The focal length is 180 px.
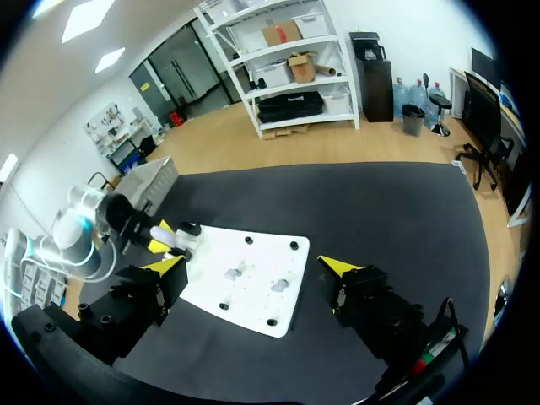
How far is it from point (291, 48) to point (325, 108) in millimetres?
768

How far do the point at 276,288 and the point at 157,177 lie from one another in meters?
0.479

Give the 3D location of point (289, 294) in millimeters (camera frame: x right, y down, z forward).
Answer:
(44, 137, 223)

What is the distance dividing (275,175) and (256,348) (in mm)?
345

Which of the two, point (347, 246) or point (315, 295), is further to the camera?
point (347, 246)

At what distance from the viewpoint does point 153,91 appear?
343.8 cm

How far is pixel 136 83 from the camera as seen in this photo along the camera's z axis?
10.452ft

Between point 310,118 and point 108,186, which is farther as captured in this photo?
point 108,186

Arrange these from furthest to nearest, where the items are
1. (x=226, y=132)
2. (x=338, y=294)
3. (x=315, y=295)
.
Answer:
(x=226, y=132), (x=315, y=295), (x=338, y=294)

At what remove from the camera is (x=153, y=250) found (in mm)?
284

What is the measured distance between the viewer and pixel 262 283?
249mm

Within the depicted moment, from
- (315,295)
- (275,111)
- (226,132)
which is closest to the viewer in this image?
(315,295)

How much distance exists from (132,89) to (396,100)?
5540 mm

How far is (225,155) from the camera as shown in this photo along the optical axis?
84.72 inches

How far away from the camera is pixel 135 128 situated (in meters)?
3.492

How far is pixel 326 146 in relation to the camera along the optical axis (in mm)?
1583

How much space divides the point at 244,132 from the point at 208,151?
57.2cm

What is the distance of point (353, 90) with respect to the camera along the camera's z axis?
131.3 centimetres

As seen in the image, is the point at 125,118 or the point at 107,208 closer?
the point at 107,208

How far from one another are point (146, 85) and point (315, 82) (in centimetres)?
435.8

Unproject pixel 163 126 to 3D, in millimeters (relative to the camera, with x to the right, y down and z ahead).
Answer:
(-2728, -2015, 4326)

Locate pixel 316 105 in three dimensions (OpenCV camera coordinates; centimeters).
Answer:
(61.4, -97.0, 163.3)

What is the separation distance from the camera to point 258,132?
80.65 inches
